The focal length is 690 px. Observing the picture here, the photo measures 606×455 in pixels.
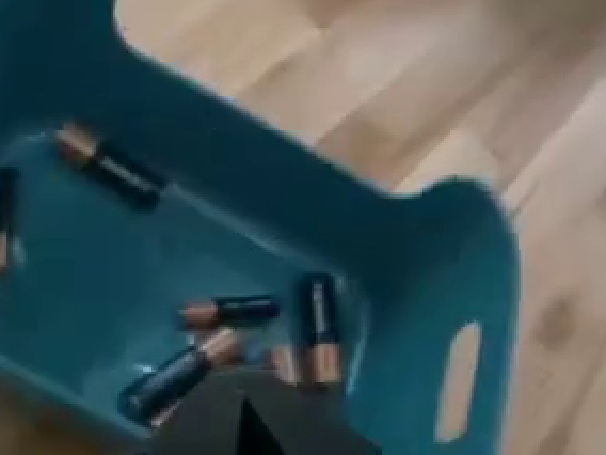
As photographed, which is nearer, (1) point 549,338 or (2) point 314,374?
(2) point 314,374

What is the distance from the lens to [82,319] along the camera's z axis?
25.7 cm

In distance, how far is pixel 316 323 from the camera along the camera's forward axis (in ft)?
0.988

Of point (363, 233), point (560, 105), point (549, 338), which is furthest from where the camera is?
point (560, 105)

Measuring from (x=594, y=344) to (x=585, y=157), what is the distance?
127 mm

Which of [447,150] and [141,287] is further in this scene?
[447,150]

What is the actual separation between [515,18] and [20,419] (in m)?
0.405

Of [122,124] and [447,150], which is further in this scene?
[447,150]

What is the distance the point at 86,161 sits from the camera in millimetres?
281

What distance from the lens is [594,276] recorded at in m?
0.420

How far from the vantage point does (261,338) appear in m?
0.291

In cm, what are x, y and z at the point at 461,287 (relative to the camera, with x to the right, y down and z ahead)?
(6.1, 2.4, 28.6)

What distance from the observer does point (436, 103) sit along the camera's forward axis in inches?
16.37

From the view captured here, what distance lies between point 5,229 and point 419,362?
0.173m

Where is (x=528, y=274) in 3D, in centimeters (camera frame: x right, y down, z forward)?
(11.8, 2.6, 39.4)

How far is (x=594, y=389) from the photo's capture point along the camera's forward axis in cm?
38.2

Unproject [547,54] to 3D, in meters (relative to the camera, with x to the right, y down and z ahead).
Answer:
(0.155, -0.111, 0.492)

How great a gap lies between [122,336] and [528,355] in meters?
0.213

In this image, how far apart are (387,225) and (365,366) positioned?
0.062 meters

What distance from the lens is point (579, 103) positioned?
0.485 metres

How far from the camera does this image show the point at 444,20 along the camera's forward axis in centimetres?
45.3

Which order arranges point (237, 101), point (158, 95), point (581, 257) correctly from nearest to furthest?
point (158, 95)
point (237, 101)
point (581, 257)

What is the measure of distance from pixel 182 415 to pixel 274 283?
8.81 inches
